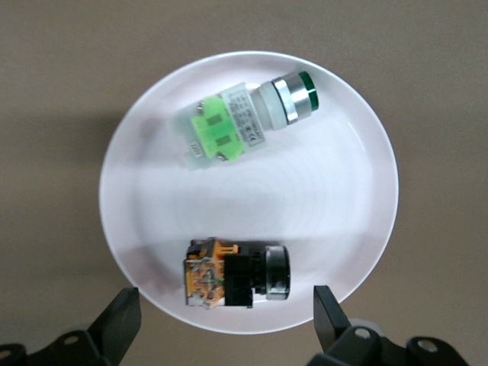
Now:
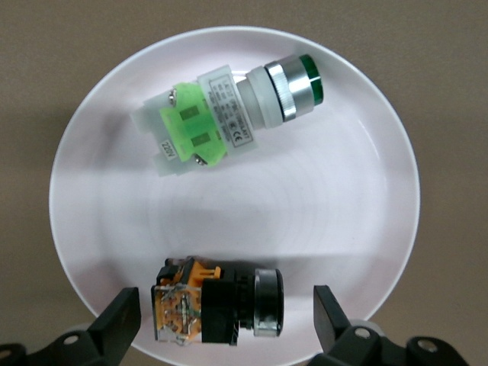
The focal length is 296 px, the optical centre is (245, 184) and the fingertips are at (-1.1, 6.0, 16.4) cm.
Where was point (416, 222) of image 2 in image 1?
[396, 205]
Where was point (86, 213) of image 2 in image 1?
[127, 202]
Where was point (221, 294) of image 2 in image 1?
[239, 265]
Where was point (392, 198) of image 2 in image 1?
[376, 186]
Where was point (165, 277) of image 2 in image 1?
[193, 253]
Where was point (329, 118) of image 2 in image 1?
[324, 120]
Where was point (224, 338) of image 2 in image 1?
[242, 302]
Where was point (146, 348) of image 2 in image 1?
[177, 312]
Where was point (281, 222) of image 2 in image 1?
[287, 206]
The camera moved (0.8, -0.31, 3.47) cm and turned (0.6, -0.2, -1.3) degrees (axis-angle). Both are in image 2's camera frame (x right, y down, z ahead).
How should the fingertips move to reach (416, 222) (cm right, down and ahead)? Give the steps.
Match in image 1: (396, 205)
Lens distortion: small
Without the rotation = (396, 205) rotated by (-0.6, 0.2, 1.3) degrees = (397, 212)
Parallax in x = 397 - 416 = -19 px
Pixels from centre = 397 - 245 = 152 px
Depth = (focal length · move right - pixels from centre · move ahead) / parallax = (296 · 0.8 - 152 · 3.47) / (-19) = (236.8 - 527.44) / (-19) = -290.64 / (-19) = 15.3 cm
Right of the camera = (x - centre x) · depth / focal length = (416 - 245) · 15.3 / 296 = 8.8 cm
Down from the camera = (y - centre y) · depth / focal length = (222 - 184) · 15.3 / 296 = 2.0 cm
Offset = (right, down, depth) - fingertips = (8.8, 2.0, 15.3) - (-1.1, 6.0, 16.4) = (9.9, -4.0, -1.1) cm
Between the fingers? no
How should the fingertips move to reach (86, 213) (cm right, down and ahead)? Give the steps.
Match in image 1: (127, 202)
Lens distortion: small
Without the rotation = (127, 202) rotated by (-0.6, 0.2, 1.3) degrees = (128, 202)
Parallax in x = 128 - 86 = 42 px
Pixels from centre = 128 - 245 = -117 px
Depth = (focal length · move right - pixels from centre · move ahead) / parallax = (296 · 0.8 - (-117) · 3.47) / 42 = (236.8 - (-405.99)) / 42 = 642.79 / 42 = 15.3 cm
Right of the camera = (x - centre x) · depth / focal length = (86 - 245) · 15.3 / 296 = -8.2 cm
Down from the camera = (y - centre y) · depth / focal length = (213 - 184) · 15.3 / 296 = 1.5 cm
Offset = (right, down, depth) - fingertips = (-8.2, 1.5, 15.3) - (-1.1, 6.0, 16.4) = (-7.1, -4.5, -1.1) cm
Between the fingers? no
